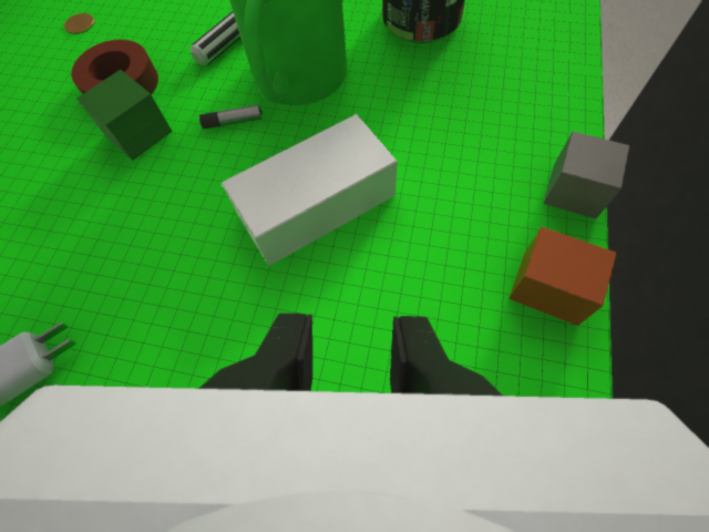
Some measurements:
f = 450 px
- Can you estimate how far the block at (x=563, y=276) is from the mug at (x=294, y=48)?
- 22.1 cm
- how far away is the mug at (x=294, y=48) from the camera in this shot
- 29.8 cm
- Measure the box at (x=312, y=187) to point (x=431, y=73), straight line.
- 16.0 cm
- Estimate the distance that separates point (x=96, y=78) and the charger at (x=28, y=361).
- 22.9 cm
